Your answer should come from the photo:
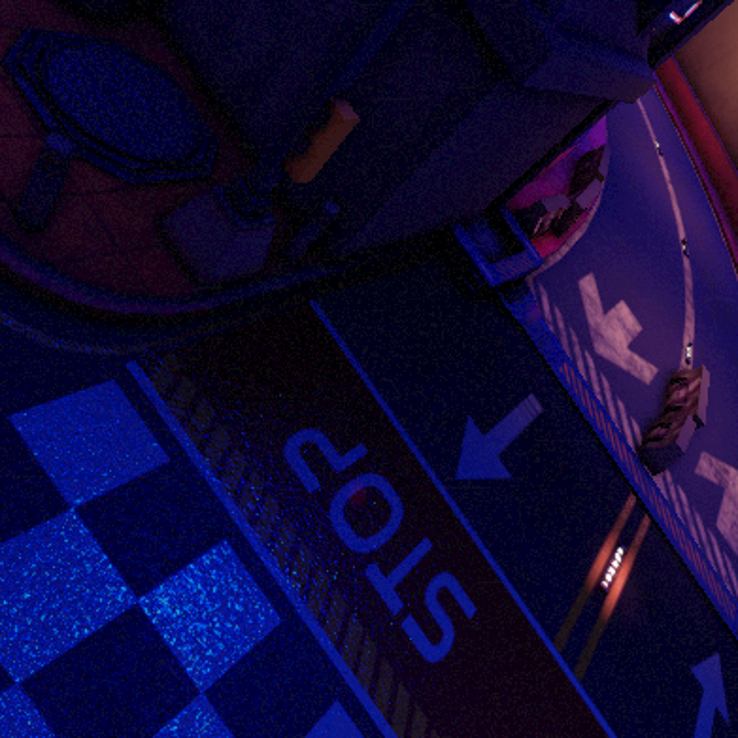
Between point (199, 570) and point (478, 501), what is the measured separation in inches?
154

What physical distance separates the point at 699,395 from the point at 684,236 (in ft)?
39.7

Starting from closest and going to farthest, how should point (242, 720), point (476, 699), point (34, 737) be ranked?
1. point (34, 737)
2. point (242, 720)
3. point (476, 699)

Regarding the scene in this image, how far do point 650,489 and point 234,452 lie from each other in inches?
329

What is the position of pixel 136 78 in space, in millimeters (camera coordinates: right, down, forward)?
(-2653, -3427, 7800)

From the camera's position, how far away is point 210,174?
7.83 m

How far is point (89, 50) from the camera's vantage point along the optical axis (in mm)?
7567

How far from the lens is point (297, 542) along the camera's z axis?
626 centimetres

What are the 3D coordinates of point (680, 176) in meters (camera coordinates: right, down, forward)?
(15.11, -9.29, 27.51)

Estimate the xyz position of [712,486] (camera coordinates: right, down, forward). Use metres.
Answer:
(8.10, 2.75, 13.04)

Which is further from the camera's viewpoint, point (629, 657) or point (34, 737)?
point (629, 657)

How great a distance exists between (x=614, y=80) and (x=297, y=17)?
12.9 feet

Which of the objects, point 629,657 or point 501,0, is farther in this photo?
point 629,657

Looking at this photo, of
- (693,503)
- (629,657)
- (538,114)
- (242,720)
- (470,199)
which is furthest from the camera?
(693,503)

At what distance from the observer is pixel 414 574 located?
6.88 m

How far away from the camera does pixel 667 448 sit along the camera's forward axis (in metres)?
11.1

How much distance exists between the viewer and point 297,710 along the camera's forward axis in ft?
17.8

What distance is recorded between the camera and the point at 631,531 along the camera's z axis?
10.0 metres

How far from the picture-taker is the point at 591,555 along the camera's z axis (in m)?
9.01

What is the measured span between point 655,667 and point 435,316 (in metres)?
6.47

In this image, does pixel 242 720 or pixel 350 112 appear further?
pixel 350 112

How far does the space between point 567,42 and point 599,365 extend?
7867 mm

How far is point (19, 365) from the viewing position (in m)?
5.64
